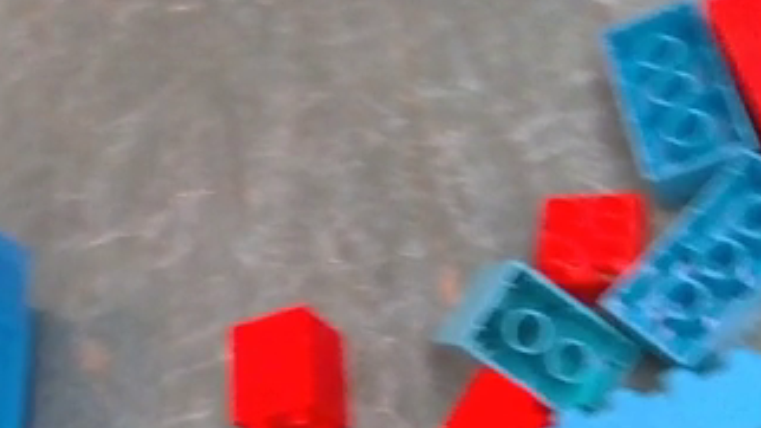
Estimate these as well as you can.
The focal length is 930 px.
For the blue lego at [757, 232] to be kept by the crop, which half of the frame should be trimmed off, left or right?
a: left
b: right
a
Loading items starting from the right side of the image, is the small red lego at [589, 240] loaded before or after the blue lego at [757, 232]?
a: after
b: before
a
